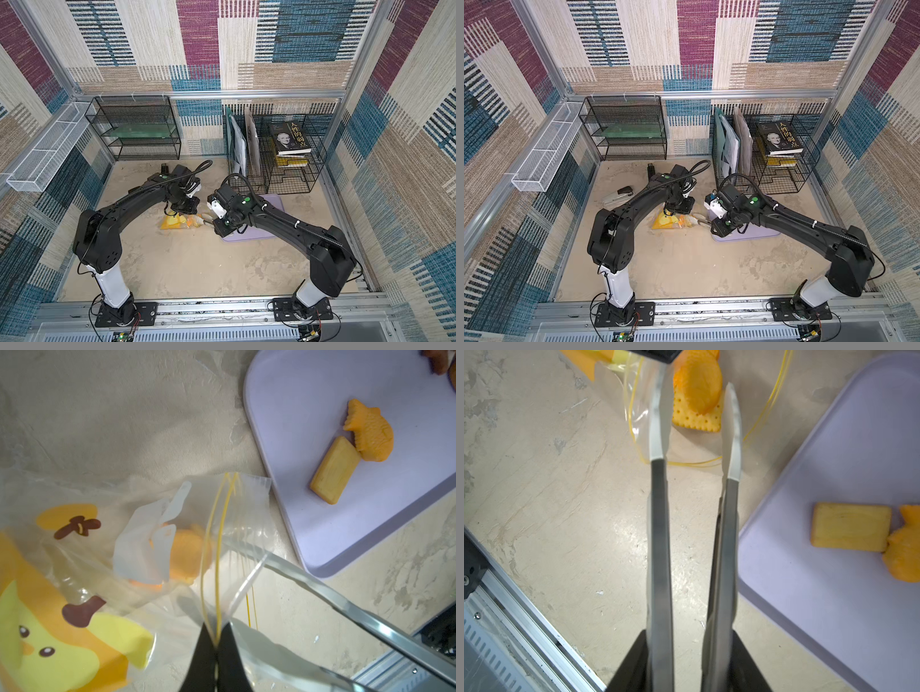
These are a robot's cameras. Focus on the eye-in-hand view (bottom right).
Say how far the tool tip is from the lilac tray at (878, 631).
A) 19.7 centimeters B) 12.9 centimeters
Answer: A) 19.7 centimeters
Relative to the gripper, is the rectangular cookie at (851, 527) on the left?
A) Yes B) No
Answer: B) No
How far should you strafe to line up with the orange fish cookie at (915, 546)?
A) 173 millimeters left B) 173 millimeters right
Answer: B) 173 millimeters right
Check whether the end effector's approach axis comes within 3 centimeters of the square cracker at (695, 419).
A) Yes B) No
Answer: B) No
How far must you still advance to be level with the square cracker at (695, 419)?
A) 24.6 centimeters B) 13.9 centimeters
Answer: B) 13.9 centimeters
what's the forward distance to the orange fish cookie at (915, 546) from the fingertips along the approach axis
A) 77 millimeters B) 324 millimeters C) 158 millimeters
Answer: A) 77 millimeters
